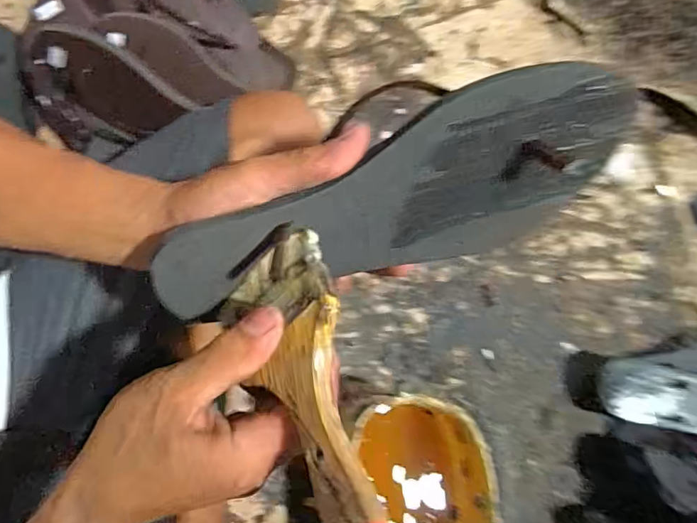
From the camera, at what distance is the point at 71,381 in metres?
0.372

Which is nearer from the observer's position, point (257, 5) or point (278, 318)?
point (278, 318)

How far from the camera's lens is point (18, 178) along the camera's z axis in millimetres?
277

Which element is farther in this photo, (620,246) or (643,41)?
(643,41)

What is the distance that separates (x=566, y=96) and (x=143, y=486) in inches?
10.40

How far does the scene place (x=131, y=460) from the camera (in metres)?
0.224

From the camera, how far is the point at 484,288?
64.8 cm

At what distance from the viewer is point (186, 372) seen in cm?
23.4

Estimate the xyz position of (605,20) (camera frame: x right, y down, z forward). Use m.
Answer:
(0.364, -0.352, 0.779)

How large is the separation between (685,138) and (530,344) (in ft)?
1.253

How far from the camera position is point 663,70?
2.492 ft

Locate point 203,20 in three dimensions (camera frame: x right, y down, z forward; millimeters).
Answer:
(-172, -283, 557)

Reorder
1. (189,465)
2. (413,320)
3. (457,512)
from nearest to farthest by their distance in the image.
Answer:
(189,465)
(457,512)
(413,320)

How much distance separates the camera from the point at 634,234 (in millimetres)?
710

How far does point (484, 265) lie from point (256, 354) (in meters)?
0.470

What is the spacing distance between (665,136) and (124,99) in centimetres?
71.4

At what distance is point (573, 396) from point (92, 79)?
2.085 ft

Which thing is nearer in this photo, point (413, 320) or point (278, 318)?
point (278, 318)

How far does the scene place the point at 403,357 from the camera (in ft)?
1.978

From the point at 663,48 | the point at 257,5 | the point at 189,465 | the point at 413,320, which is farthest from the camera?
the point at 663,48

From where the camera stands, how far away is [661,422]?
59.4cm

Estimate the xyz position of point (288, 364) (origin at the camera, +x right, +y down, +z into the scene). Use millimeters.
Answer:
(-30, 48, 236)

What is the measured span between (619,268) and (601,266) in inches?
0.92
